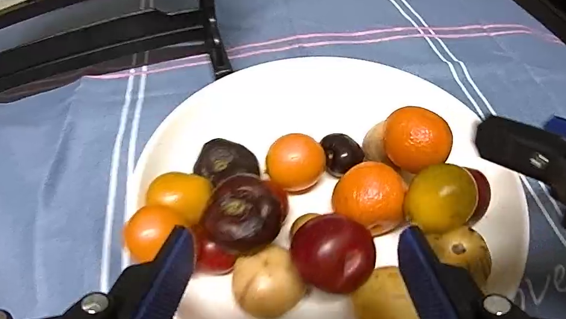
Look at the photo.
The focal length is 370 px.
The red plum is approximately 4.1cm in width.
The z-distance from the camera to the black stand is 30.2cm.
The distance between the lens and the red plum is 15.8cm.
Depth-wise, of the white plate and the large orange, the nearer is the large orange.
